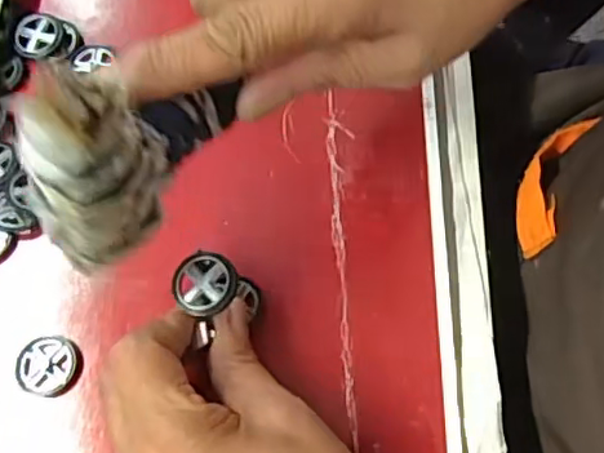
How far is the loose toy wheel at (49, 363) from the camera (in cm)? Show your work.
Edges: (14, 366), (84, 366)
Actual span ≈ 3.2 cm
Span in the image = 84 - 14 = 70 px
Focal length ≈ 730 px
Depth = focal length · actual span / span in the image = 730 · 3.2 / 70 = 33.4 cm
